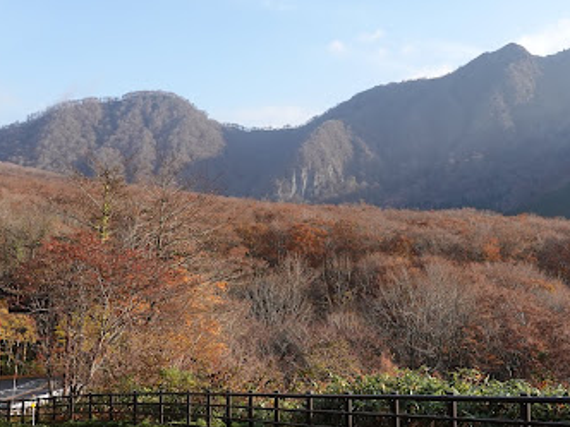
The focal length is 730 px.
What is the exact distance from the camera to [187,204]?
3536 centimetres

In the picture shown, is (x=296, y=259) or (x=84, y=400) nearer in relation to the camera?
(x=84, y=400)

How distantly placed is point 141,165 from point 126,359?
1573cm

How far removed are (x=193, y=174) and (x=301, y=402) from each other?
23.3m

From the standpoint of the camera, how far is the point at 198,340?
28.2m

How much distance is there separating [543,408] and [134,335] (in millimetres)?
18619

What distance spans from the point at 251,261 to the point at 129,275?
29777 millimetres

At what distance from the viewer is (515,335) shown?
37.2m

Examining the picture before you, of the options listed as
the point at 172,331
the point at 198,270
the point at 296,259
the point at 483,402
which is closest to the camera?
the point at 483,402

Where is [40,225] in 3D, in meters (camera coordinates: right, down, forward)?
(-24.77, 1.17, 74.34)

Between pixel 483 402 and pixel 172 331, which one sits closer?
pixel 483 402

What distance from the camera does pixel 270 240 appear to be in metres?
74.0

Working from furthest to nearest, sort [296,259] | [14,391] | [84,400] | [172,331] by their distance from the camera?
[296,259], [14,391], [172,331], [84,400]

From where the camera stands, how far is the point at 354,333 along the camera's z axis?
39.3 m

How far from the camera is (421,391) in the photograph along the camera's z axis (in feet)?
40.6

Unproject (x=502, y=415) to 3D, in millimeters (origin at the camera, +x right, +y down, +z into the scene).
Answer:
(3175, 2951, 10754)

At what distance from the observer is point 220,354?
27.9 meters

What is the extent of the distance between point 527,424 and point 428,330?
3233 cm

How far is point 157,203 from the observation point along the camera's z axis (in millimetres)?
35507

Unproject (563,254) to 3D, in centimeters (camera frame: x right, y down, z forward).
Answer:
(2732, 401, 7112)

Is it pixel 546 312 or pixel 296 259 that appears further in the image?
pixel 296 259

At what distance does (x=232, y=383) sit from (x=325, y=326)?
18.8 meters

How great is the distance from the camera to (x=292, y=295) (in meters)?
47.7
